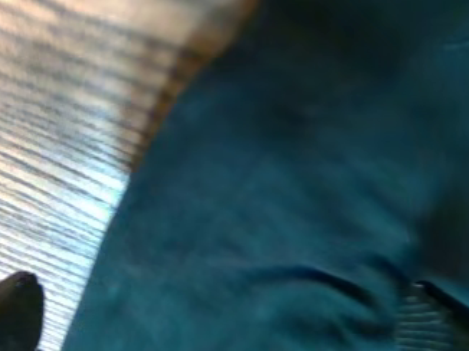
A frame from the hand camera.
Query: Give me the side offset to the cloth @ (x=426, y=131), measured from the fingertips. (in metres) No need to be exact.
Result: Right 0.04 metres.
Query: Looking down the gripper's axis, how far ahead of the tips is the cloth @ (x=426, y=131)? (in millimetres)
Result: 18 millimetres.
